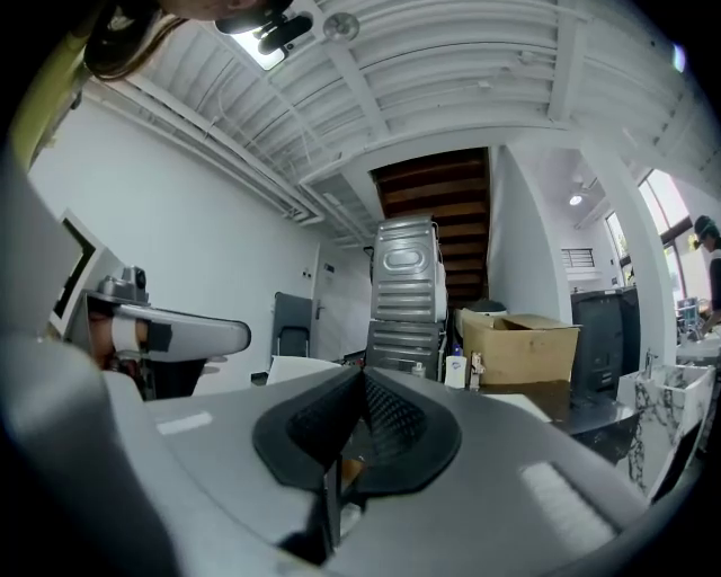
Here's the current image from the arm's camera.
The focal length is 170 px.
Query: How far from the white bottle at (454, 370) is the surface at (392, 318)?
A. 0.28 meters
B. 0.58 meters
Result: B. 0.58 meters
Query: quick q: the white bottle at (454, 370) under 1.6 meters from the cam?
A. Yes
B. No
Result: A. Yes
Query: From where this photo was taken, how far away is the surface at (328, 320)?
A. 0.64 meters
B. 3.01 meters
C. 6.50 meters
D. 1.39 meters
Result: B. 3.01 meters
